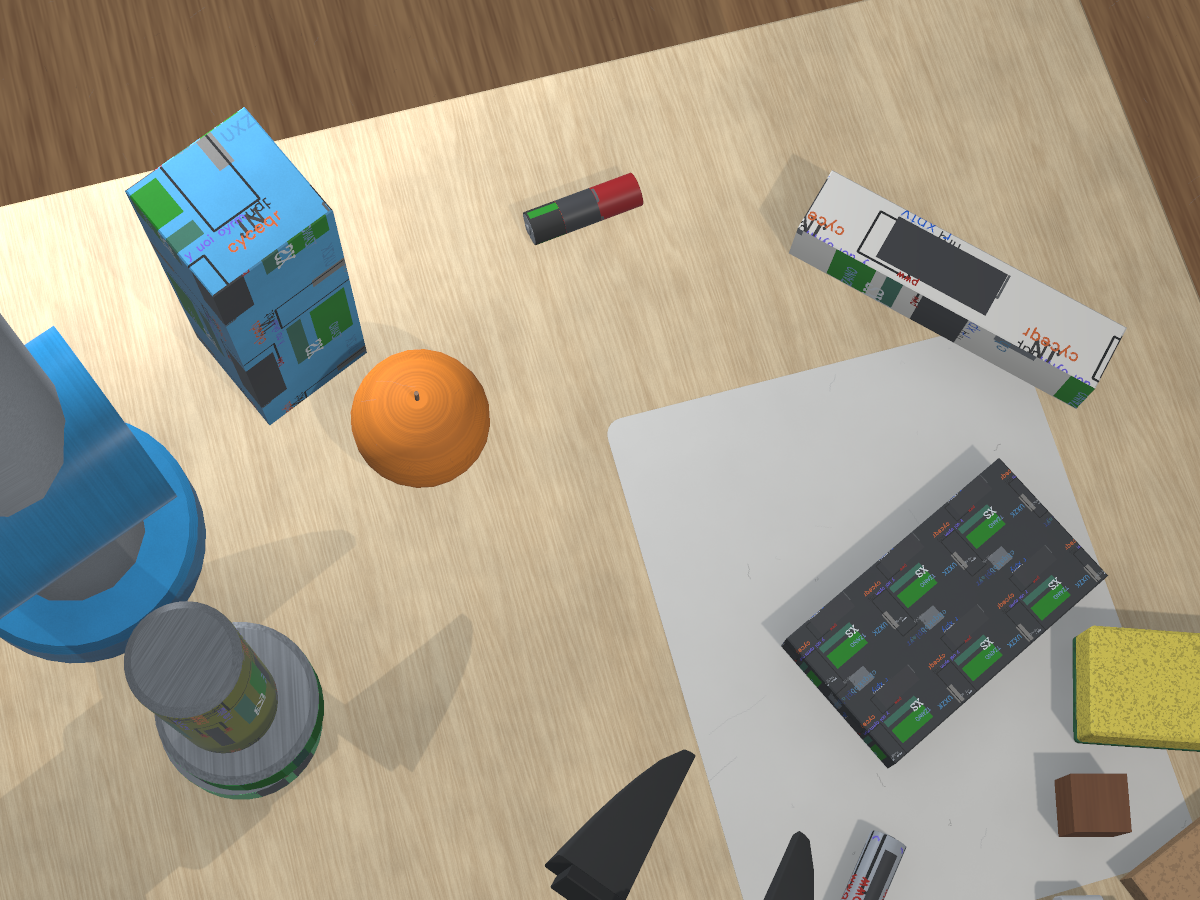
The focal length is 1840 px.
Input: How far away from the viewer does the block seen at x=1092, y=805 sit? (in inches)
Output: About 39.1 inches
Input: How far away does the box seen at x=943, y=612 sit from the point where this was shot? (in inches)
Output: About 40.4 inches
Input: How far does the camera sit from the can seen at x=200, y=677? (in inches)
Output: About 32.3 inches
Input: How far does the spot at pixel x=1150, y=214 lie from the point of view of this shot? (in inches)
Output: About 44.5 inches
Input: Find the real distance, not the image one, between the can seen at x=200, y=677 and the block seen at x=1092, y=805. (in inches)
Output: About 19.1 inches
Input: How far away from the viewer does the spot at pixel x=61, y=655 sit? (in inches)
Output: About 39.2 inches
